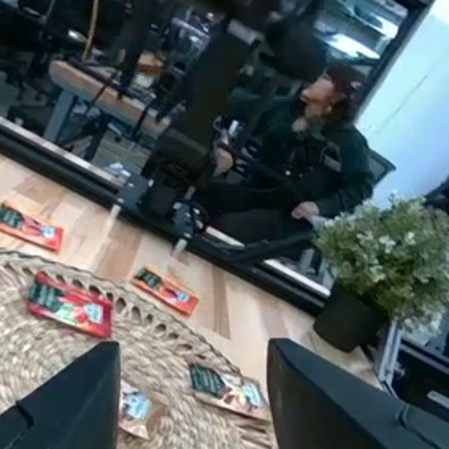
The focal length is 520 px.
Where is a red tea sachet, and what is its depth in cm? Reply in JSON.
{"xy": [57, 302], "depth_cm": 44.6}
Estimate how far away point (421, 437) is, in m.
0.065
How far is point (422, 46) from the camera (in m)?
3.547
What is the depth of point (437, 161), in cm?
367.6
